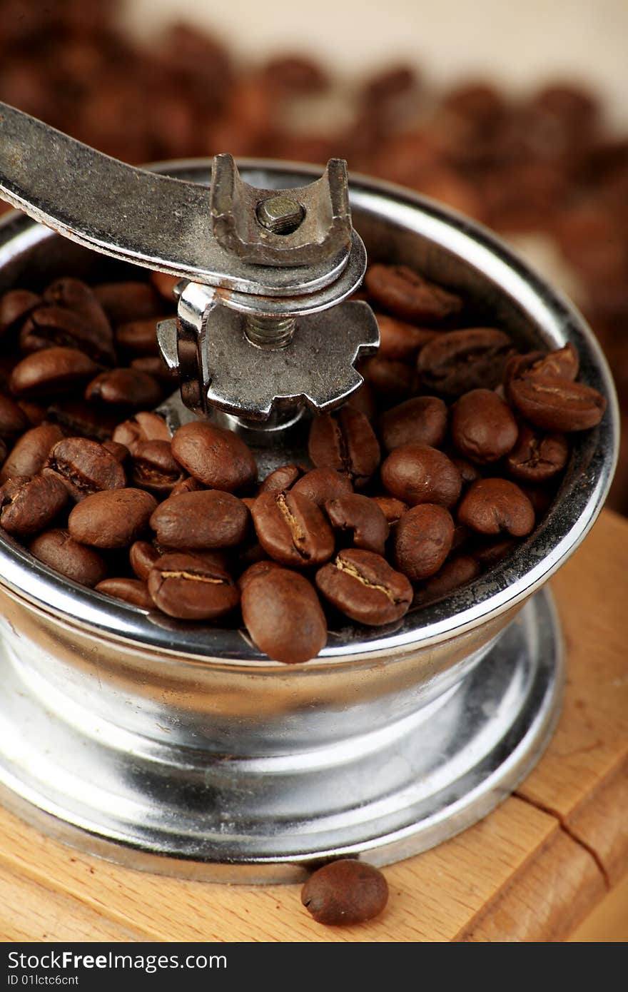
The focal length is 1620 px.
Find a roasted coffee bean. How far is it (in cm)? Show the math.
Location: (464, 360)
Edges: (419, 374), (512, 346)
Size in pixels = √((512 − 419)² + (374 − 346)²) = 97 px
Real size ≈ 1.2 cm
Depth = focal length × real size ÷ size in pixels = 1620 × 1.2 ÷ 97 = 20.0 cm
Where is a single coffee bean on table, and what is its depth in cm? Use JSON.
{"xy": [345, 893], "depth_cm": 18.5}
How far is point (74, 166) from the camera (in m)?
0.177
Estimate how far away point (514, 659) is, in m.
0.213
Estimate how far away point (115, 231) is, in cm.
17.1
